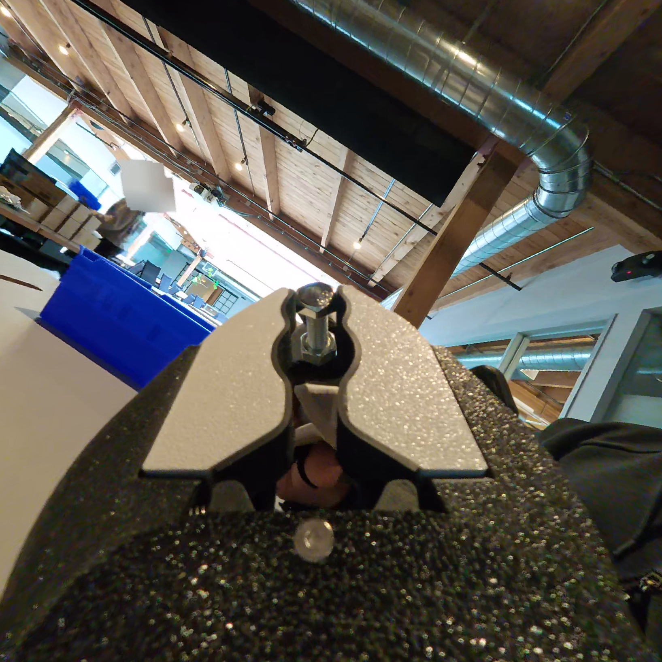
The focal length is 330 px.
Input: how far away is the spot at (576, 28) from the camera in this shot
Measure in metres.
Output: 1.830 m.
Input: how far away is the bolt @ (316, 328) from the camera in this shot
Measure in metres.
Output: 0.144 m.
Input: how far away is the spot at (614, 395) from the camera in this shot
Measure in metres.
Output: 2.106 m.
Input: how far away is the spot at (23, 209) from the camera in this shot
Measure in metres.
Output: 1.947 m.
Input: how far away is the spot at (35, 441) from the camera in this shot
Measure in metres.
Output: 0.196 m.
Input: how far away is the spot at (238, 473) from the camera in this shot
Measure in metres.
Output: 0.066 m.
